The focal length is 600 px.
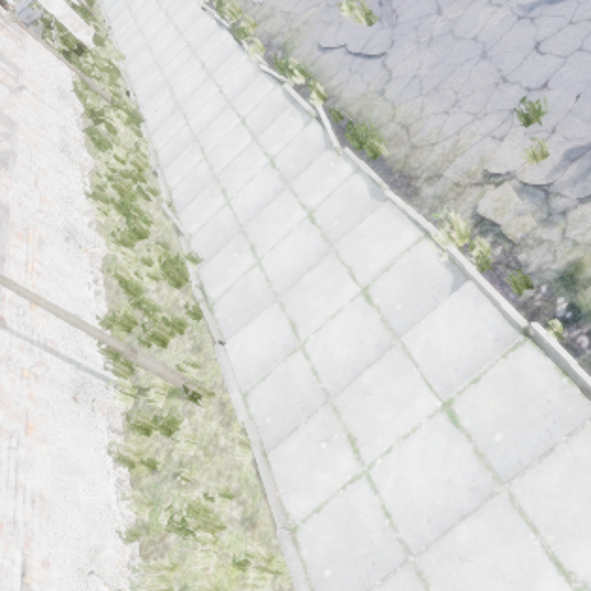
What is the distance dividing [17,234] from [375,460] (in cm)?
780

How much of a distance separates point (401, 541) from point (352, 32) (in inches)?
347

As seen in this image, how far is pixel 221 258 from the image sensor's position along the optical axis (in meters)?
9.59

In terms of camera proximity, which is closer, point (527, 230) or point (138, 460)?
point (527, 230)

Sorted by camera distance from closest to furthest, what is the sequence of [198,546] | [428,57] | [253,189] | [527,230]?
[527,230]
[198,546]
[428,57]
[253,189]

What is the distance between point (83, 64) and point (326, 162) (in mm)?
15829

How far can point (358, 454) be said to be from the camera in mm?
5903

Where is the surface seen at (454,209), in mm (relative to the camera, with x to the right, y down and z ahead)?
(1853, -973, 6870)

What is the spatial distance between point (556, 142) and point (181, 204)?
7113 mm

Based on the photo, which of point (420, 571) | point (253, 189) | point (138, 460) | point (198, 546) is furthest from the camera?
point (253, 189)

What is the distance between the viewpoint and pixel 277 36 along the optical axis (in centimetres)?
1291

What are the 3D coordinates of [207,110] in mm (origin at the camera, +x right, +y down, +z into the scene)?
(-1807, -3917, 13185)

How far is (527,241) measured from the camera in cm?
596

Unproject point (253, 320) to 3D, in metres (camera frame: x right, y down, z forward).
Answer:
(-0.54, 0.36, 8.13)

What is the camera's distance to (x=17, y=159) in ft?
42.8

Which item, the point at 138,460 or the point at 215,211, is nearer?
the point at 138,460

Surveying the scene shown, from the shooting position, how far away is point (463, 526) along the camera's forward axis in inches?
190

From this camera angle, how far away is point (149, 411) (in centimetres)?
861

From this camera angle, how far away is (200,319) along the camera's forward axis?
29.6 feet

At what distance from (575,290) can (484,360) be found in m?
1.03

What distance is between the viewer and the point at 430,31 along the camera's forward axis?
9.24m

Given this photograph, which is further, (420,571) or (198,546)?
(198,546)

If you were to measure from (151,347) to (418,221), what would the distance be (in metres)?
4.77
